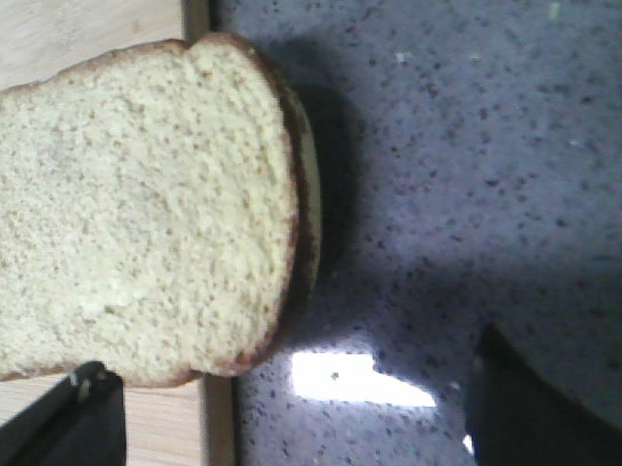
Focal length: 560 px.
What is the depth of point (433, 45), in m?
0.17
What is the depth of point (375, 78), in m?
0.18
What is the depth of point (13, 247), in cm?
22.3
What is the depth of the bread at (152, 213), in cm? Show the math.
True span ≈ 11.1 cm
Edges: (145, 44), (161, 386)
Span in the image = √((161 − 145)² + (386 − 44)²) = 342 px
Depth = focal length × true span / span in the image = 560 × 11.1 / 342 = 18.2 cm
